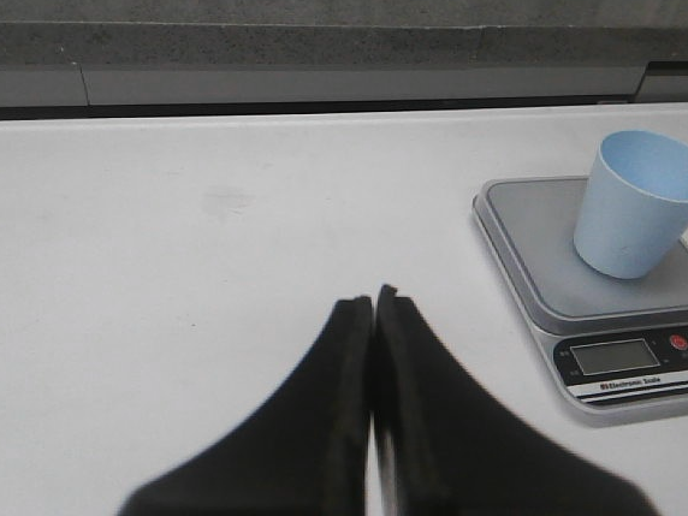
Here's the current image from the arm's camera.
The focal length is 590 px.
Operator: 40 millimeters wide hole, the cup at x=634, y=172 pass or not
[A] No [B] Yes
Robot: A
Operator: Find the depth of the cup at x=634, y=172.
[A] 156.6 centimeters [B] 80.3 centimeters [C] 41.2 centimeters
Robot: C
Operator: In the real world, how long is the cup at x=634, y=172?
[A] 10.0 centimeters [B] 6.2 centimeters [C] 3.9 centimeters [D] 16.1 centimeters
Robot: A
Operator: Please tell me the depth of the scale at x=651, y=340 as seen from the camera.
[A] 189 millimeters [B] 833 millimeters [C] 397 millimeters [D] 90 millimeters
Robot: C
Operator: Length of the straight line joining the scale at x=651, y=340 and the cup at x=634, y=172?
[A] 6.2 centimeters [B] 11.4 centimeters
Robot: B
